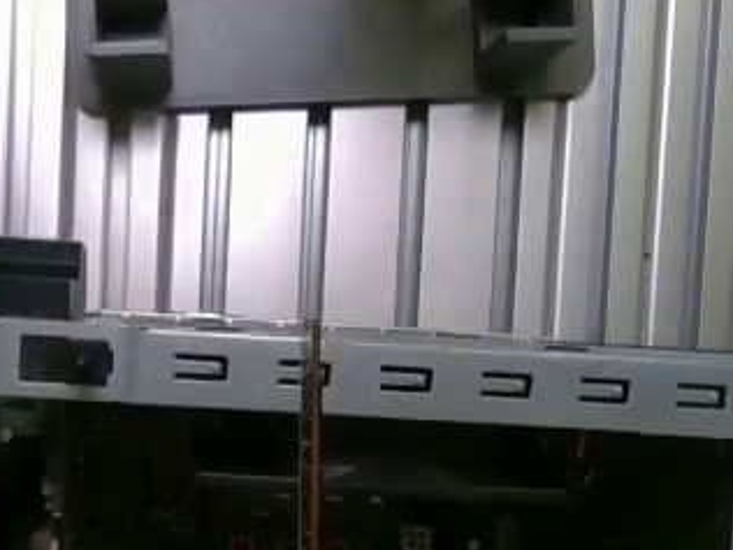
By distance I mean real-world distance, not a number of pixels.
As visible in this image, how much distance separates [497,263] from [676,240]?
0.244 ft

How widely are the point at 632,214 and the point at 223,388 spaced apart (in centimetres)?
24.7

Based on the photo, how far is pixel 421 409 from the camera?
0.200 meters

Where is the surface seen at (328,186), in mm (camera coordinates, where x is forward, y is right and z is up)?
(370, -16, 34)

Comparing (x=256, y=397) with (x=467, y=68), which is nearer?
(x=256, y=397)

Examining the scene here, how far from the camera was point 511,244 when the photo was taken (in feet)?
1.258

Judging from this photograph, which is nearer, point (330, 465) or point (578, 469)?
point (330, 465)

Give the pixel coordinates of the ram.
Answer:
(314, 502)

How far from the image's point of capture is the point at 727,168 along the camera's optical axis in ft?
1.317

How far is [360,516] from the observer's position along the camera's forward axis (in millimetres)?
353

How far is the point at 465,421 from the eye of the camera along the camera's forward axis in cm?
20.2

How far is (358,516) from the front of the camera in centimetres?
35.3

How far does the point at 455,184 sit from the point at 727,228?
114 millimetres

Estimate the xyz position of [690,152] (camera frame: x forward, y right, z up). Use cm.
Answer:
(39.9, 12.9, 4.8)

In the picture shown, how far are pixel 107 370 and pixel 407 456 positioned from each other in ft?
0.241

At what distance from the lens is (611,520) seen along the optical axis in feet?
0.958

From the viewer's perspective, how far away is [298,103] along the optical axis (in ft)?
1.199
